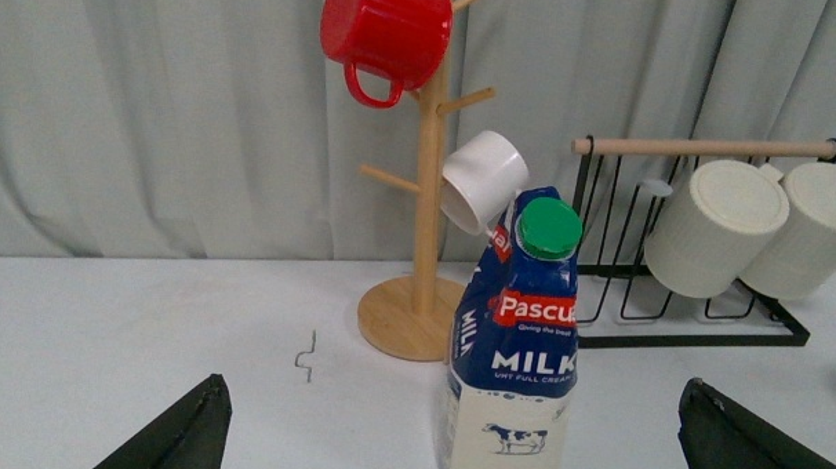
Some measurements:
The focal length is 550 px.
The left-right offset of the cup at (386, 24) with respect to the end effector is 1.3cm left.
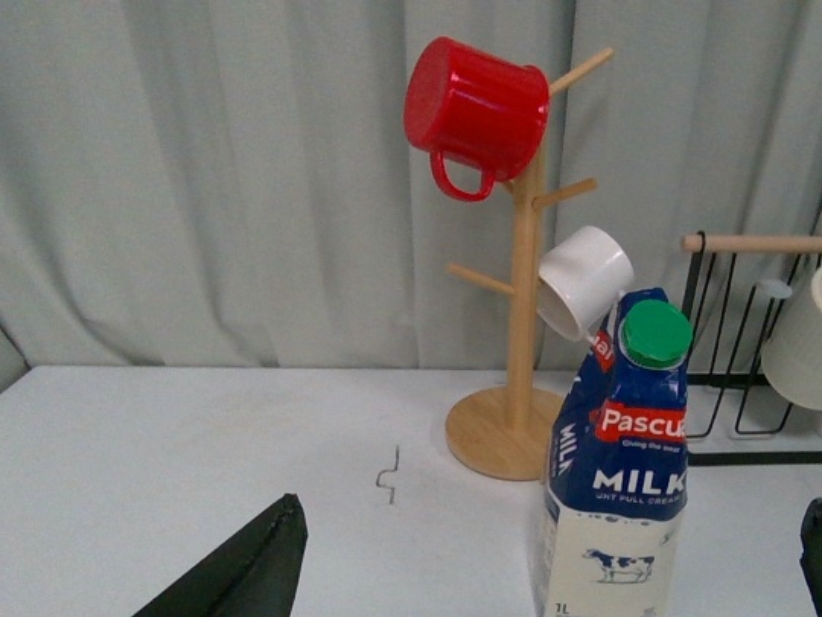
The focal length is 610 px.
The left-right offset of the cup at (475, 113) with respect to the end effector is 1.5cm left.
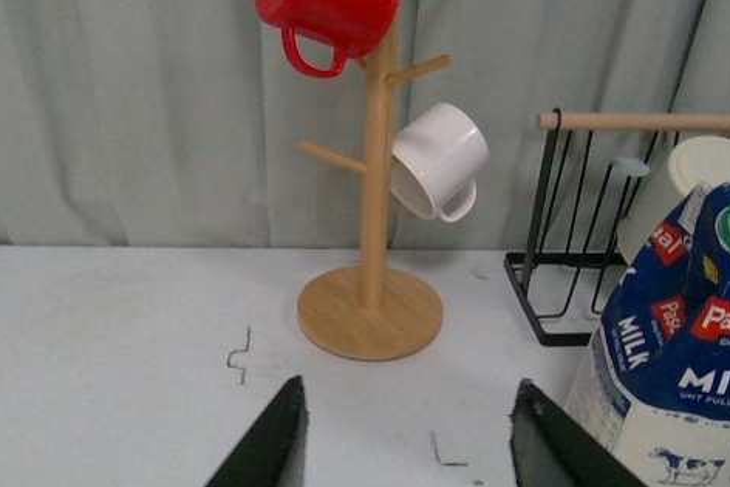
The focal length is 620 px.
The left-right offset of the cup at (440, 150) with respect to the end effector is 6.6cm right.
